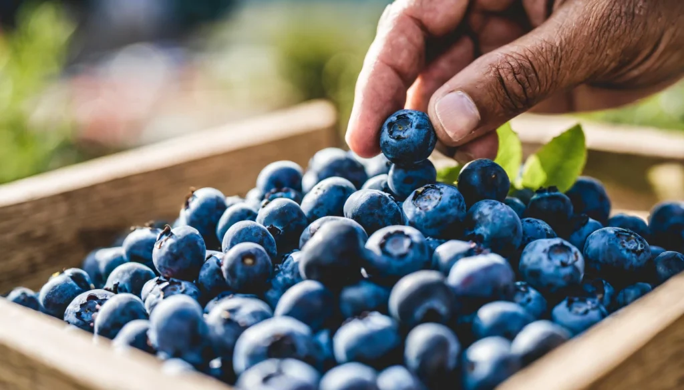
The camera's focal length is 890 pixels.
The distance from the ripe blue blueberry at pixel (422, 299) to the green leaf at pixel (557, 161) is 107 millimetres.
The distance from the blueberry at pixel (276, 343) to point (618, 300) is 89 millimetres.
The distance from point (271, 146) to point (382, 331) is 183 millimetres.
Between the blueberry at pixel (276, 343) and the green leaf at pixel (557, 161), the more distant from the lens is the green leaf.
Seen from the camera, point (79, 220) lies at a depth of 304 millimetres.
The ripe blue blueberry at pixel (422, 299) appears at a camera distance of 193 millimetres.
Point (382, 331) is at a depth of 191 millimetres.
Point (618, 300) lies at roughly 221 millimetres from the camera.
